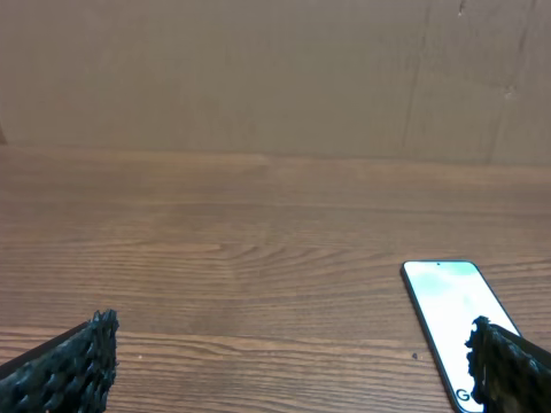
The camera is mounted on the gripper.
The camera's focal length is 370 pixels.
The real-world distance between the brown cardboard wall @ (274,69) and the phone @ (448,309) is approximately 404 millimeters.
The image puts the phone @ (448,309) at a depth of 311 millimeters.
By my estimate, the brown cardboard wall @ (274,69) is 549 millimeters from the camera.
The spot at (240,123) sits 597 millimeters from the camera.
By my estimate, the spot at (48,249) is 400 millimeters from the camera.
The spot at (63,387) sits 74 millimeters from the camera.
